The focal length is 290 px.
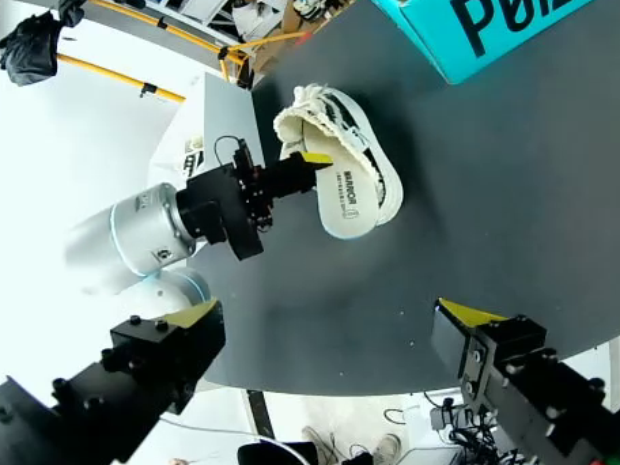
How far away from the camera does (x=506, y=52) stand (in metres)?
0.240

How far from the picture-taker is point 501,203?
0.257 meters

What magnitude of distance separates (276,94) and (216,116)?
142 mm

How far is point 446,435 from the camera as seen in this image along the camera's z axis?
77.9 centimetres

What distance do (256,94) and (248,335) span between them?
542 mm

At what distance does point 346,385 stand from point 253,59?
7.624 ft

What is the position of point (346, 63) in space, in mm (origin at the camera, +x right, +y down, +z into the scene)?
(60, -295, 436)

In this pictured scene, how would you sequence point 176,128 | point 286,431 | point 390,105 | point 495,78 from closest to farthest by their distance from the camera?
1. point 495,78
2. point 390,105
3. point 176,128
4. point 286,431

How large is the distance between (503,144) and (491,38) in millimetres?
129

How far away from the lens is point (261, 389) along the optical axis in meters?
0.502

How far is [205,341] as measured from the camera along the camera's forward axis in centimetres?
10.1

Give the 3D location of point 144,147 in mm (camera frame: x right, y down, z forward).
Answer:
(-1033, -496, 1507)

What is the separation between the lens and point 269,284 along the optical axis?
0.505m

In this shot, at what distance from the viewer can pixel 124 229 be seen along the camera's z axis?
0.273 metres

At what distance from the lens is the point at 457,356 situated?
87 mm

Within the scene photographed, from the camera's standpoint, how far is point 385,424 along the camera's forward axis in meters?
1.081

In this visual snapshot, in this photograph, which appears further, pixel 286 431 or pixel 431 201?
pixel 286 431

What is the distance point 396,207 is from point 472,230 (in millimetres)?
95

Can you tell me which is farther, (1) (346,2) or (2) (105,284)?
(1) (346,2)

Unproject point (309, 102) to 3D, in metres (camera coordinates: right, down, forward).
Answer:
(-0.003, -0.166, 0.342)

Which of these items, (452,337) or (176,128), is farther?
(176,128)

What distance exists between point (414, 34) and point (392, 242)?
250 mm

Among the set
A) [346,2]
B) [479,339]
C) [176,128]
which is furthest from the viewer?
[346,2]
